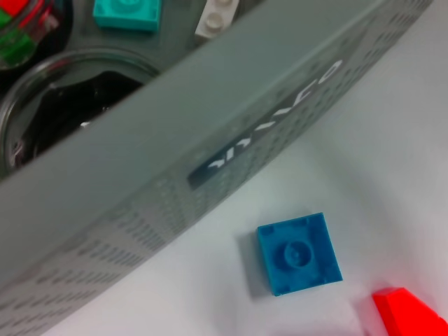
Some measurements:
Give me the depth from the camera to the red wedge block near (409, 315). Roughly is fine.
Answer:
0.19 metres
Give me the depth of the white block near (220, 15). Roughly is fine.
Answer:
0.21 metres
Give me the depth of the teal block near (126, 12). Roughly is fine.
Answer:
0.21 metres
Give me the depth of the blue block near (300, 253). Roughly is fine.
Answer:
0.19 metres
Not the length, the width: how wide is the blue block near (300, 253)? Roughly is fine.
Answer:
0.03 metres
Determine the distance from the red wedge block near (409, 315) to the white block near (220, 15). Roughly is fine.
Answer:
0.16 metres
